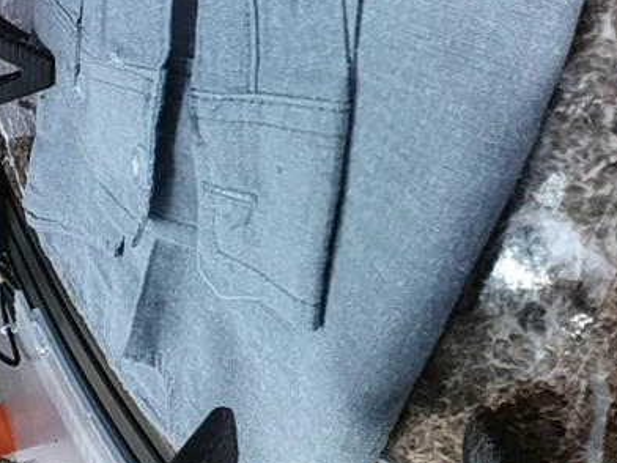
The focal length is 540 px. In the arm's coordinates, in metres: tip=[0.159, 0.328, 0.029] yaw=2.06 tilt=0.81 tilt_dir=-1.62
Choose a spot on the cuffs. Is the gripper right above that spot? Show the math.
Cuffs: pixel (255, 196)
Going straight down, the gripper lands at: (401, 402)
Offset right in the picture ≈ -0.039 m
Offset up in the picture ≈ 0.041 m
Picture right, in the arm's axes = (cos(yaw), sin(yaw)) = (cos(2.06), sin(2.06)) = (-0.470, 0.883)
Picture up, in the arm's axes = (-sin(yaw), cos(yaw)) = (-0.883, -0.470)
Move = offset right * picture right + offset up * picture up = -0.039 * (-0.470, 0.883) + 0.041 * (-0.883, -0.470) = (-0.018, -0.054) m
Target = tip + move = (0.159, 0.328) + (-0.018, -0.054) = (0.141, 0.274) m
Distance to move = sqrt((-0.018)^2 + (-0.054)^2) = 0.057 m
Lined up (within 0.02 m)? 0.057 >= 0.02, so no
